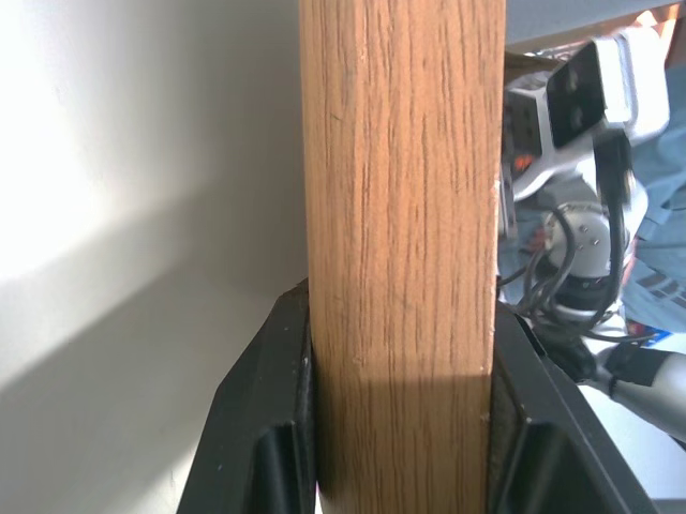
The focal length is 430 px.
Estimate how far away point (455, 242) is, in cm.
6.1
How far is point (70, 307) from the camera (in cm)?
9.4
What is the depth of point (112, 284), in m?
0.10
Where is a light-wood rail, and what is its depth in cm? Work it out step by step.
Pixel: (402, 215)
Edges: (309, 256), (495, 256)
Span in the image = 495 − 309 = 186 px
Real span ≈ 2.8 cm
Distance = focal length × real span / span in the image = 430 × 2.8 / 186 = 6.5 cm
